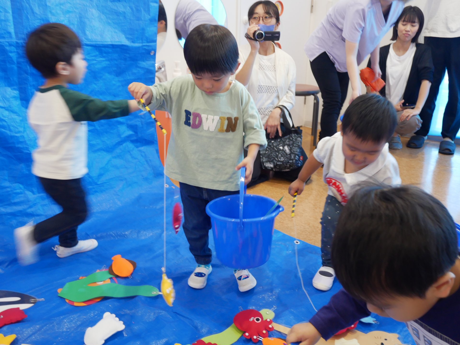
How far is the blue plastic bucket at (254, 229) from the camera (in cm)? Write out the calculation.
Endpoints: (205, 209), (283, 209)
Physical span ≈ 23.8 cm
Span in the image = 283 - 205 = 78 px
Focal length ≈ 360 px
Depth = focal length * physical span / span in the image = 360 * 23.8 / 78 = 109.8 cm
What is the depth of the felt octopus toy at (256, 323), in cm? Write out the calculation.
Endpoints: (235, 314), (268, 336)
Physical span ≈ 11.4 cm
Span in the image = sqrt((268 - 235)^2 + (336 - 314)^2) = 40 px
Depth = focal length * physical span / span in the image = 360 * 11.4 / 40 = 102.6 cm
